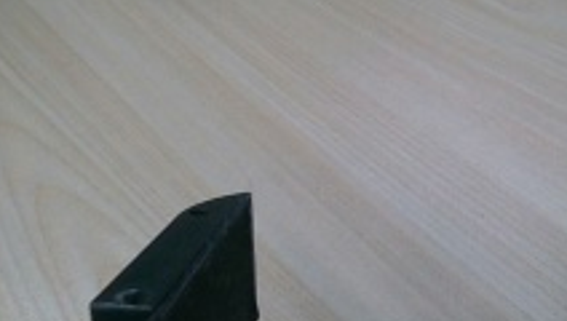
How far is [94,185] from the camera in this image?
0.632 ft

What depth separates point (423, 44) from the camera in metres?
0.201

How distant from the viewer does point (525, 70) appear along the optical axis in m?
0.181

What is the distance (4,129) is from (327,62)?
0.373 ft

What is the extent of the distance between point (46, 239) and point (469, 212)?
0.402ft

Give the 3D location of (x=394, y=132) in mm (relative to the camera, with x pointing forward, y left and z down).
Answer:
(178, -35, -9)

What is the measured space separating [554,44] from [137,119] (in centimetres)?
14.3

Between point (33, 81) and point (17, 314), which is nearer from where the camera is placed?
point (17, 314)

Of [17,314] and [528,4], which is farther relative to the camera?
[528,4]

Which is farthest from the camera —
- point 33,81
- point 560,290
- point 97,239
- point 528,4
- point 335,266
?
point 33,81

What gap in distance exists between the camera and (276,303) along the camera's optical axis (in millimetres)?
150

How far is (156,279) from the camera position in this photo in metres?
0.073

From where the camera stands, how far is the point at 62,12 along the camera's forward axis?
262 mm

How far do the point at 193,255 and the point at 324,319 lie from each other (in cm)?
7.4

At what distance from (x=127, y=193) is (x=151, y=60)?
0.062m

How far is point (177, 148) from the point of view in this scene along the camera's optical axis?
0.638 ft

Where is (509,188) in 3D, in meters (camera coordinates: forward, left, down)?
(0.155, -0.063, 0.008)

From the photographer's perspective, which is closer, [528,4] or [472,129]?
[472,129]

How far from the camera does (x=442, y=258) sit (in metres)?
0.146

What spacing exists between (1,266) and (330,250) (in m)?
0.095

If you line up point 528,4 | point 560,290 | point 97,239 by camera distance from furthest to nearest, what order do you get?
point 528,4 > point 97,239 > point 560,290

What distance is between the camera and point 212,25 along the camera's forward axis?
0.767 ft

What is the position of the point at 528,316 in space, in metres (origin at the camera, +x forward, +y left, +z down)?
(0.131, -0.059, 0.038)
